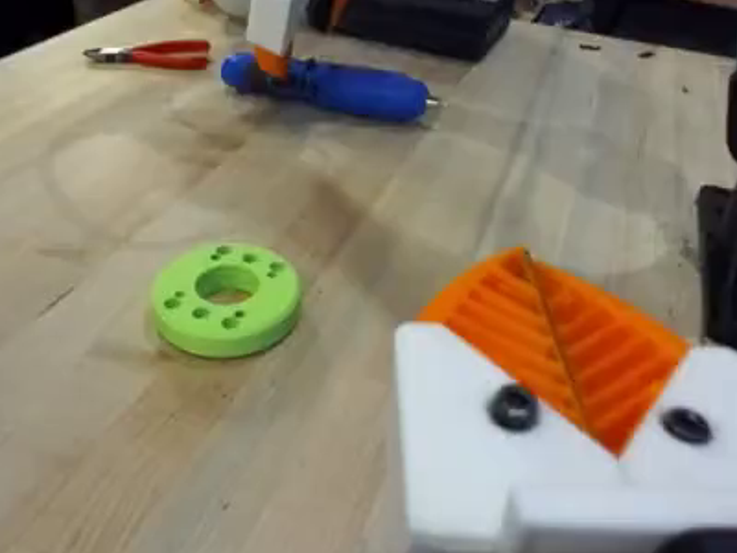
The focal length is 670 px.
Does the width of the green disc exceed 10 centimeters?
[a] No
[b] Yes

a

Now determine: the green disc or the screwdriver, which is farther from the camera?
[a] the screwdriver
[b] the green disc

a

